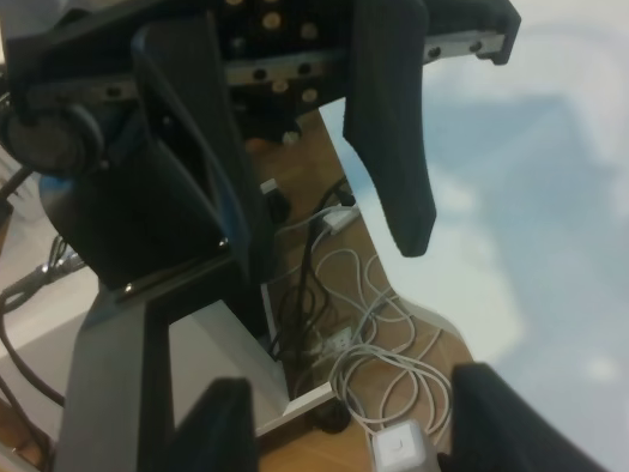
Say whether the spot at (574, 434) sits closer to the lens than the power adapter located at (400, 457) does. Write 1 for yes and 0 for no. 1
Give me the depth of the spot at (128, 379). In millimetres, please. Around 459 mm.
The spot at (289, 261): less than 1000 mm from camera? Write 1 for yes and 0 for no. 0
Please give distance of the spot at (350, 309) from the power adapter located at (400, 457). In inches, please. Around 21.9 in, point to point.
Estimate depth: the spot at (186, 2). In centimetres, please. It's 20.6 cm away.
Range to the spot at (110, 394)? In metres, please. About 0.453 m from the camera.
